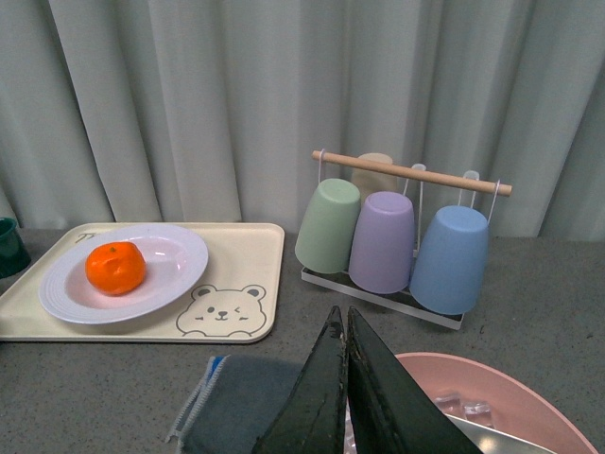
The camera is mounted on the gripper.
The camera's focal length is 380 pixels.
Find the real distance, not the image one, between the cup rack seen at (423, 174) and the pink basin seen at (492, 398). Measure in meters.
It comes to 0.272 meters.
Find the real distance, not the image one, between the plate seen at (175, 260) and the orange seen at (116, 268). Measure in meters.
It comes to 0.101 meters.
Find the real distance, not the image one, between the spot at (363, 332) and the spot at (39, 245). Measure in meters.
It comes to 0.749 meters.
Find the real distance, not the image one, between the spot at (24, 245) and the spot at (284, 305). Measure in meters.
It comes to 0.451 meters.
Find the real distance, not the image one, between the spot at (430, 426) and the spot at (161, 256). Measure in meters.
It comes to 0.597 meters.
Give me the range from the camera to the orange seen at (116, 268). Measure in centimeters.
50.4 centimeters.
